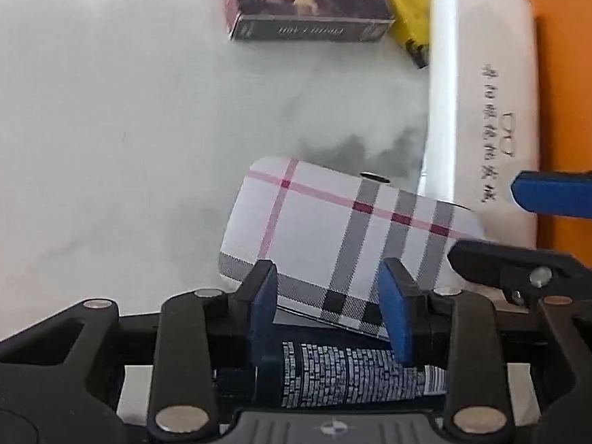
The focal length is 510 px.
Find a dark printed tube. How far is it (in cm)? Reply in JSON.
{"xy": [331, 377], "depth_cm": 18.2}
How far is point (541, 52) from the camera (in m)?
0.268
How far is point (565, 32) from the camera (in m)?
0.250
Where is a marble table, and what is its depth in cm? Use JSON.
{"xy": [59, 37], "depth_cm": 22.7}
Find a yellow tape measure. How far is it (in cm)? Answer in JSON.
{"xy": [412, 3], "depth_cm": 28.7}
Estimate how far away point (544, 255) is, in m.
0.150
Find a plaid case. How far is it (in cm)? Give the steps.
Position in the image: (351, 234)
Edge pixels: (231, 211), (457, 286)
Apparent span = √((457 − 231)² + (286 − 211)²) = 238 px
True span ≈ 9.8 cm
Distance from the camera = focal length × true span ÷ apparent span = 510 × 9.8 ÷ 238 = 21.0 cm
